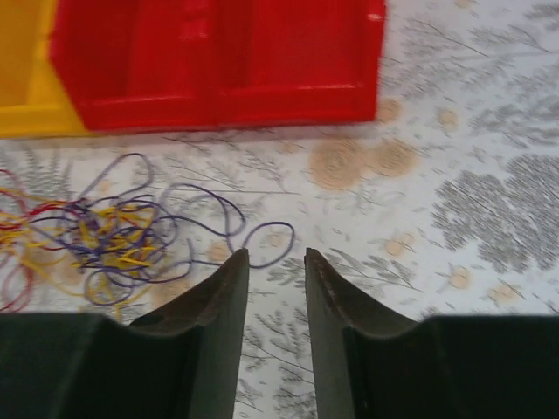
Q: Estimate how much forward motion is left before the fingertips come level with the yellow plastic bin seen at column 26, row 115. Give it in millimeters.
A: 176 mm
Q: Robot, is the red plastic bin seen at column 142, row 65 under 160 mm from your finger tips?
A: no
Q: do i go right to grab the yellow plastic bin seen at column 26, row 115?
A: no
